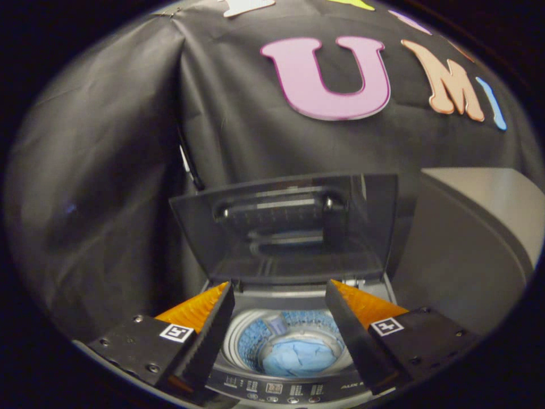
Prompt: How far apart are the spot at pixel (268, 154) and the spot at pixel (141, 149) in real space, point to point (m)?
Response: 0.300 m

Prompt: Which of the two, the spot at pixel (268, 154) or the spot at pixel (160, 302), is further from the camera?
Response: The spot at pixel (268, 154)

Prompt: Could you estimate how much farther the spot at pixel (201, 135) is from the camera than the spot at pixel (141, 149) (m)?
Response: 0.123 m

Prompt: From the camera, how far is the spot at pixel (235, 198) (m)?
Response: 0.261 m

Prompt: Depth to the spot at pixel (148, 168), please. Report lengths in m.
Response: 0.308 m

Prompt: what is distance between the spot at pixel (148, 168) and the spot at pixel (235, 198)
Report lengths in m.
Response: 0.216 m

